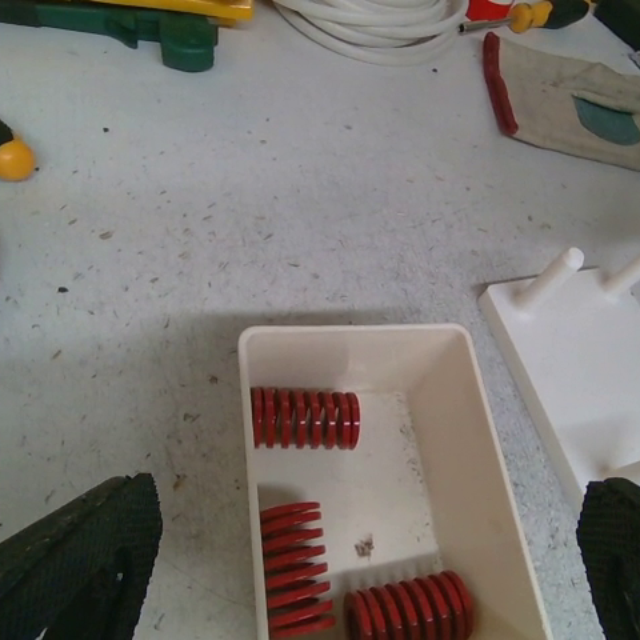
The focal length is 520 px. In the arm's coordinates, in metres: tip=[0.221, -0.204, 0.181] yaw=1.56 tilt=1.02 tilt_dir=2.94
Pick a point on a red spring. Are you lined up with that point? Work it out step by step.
Red spring: pixel (288, 416)
Spot straight below the gripper: (278, 581)
Gap right in the image ~ -0.002 m
Gap up in the image ~ 0.071 m
Image right, in the arm's axes = (cos(yaw), sin(yaw)) = (cos(1.56), sin(1.56)) = (0.011, 1.000)
Image up, in the arm's axes = (-sin(yaw), cos(yaw)) = (-1.000, 0.011)
Move = gap right * image right + gap up * image up = -0.002 * (0.011, 1.000) + 0.071 * (-1.000, 0.011) = (-0.071, -0.001) m
Target = tip + move = (0.221, -0.204) + (-0.071, -0.001) = (0.150, -0.205) m
Distance to move = sqrt((-0.071)**2 + (-0.001)**2) = 0.071 m
Lined up (within 0.02 m)? 0.071 >= 0.02, so no
